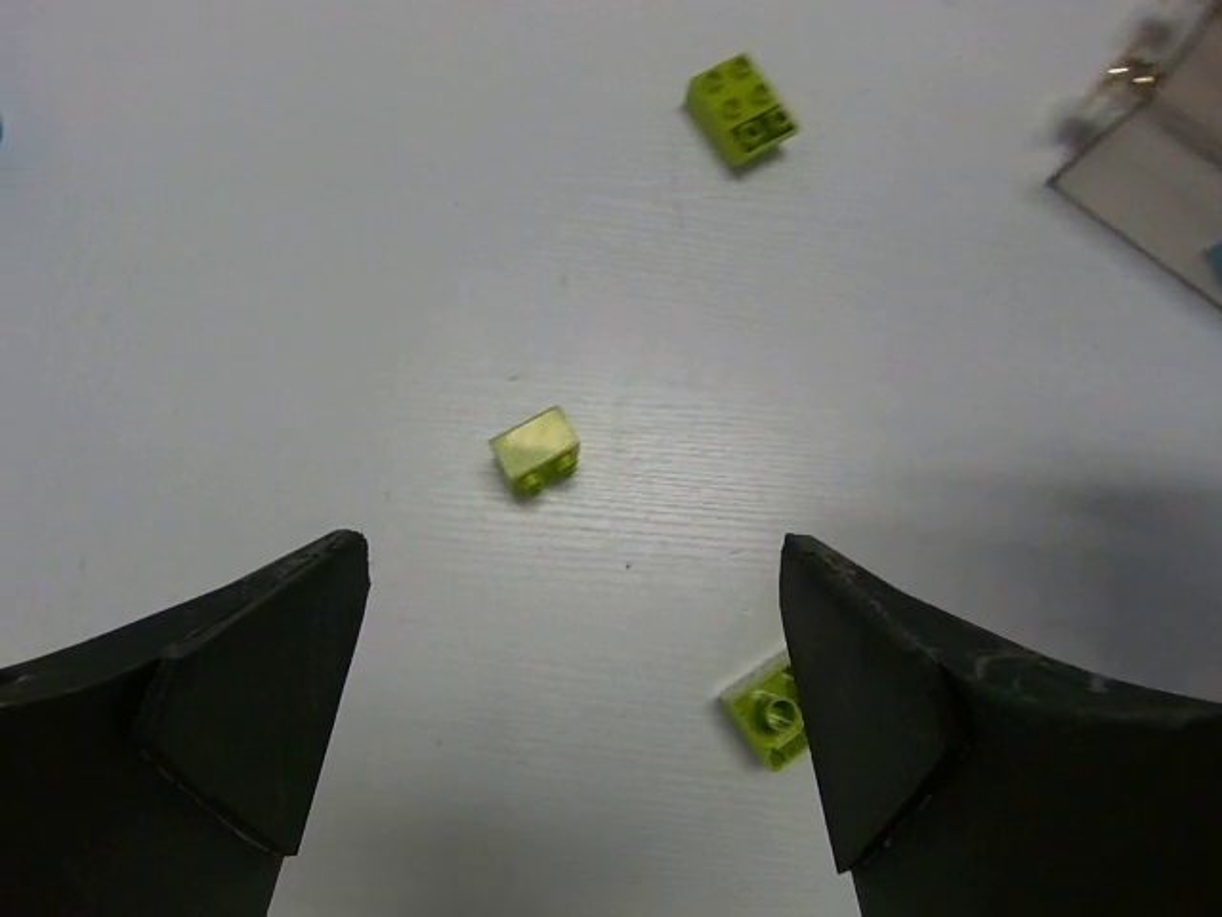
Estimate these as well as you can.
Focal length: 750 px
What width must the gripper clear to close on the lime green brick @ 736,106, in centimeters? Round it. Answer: 4 cm
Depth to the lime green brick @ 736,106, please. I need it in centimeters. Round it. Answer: 35 cm
